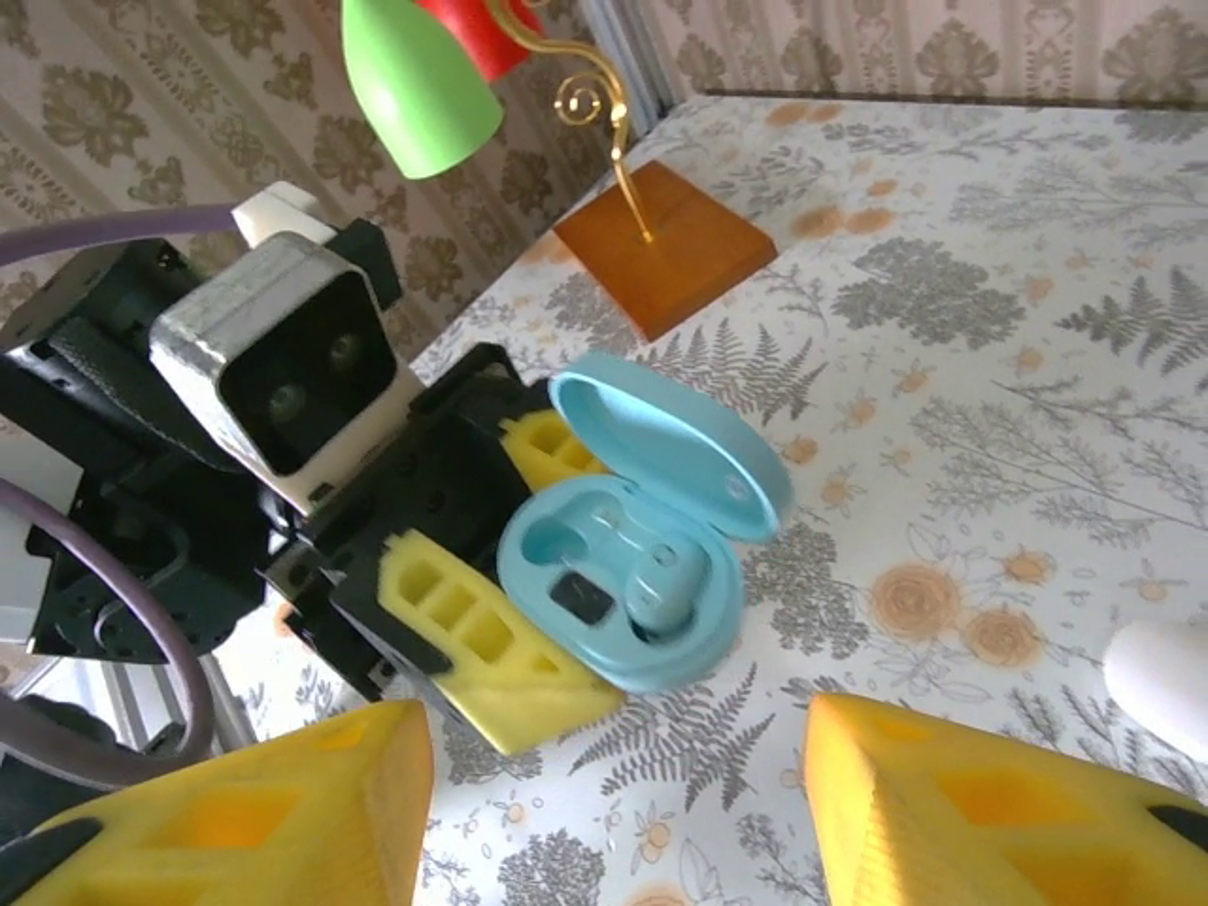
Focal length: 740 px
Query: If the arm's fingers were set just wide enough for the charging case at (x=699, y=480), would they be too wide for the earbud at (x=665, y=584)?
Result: yes
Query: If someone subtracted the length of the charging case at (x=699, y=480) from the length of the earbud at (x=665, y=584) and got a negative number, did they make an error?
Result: no
